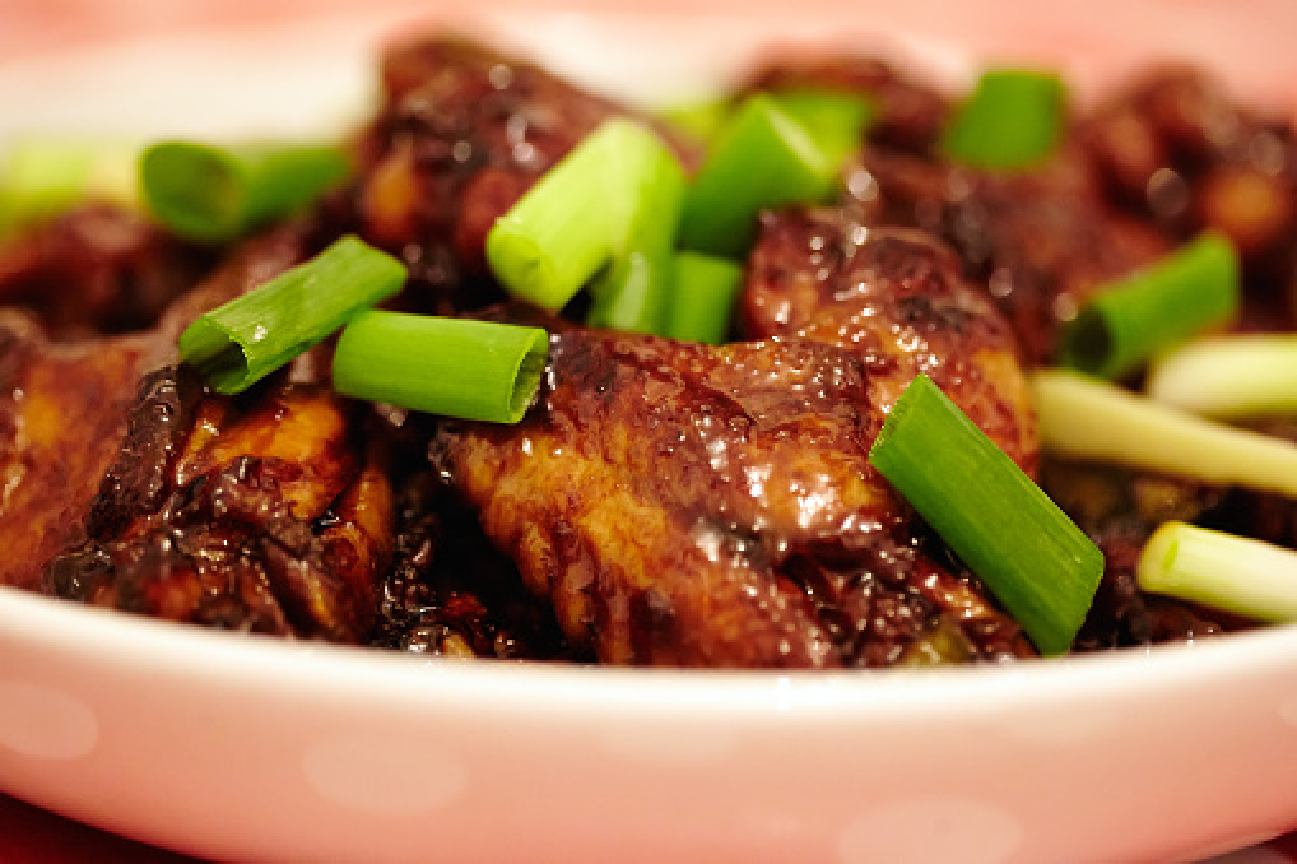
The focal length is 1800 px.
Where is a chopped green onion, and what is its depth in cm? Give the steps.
Pixel: (989, 513)
Edge pixels: (895, 403), (1081, 623)
Size in pixels = sqrt((1081 - 895)^2 + (623 - 403)^2) = 288 px
Actual size ≈ 3.2 cm
Distance = focal length * actual size / size in pixels = 1800 * 3.2 / 288 = 20.0 cm
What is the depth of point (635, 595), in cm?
19.7
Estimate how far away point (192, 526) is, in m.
0.20
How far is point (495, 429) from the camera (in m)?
0.21
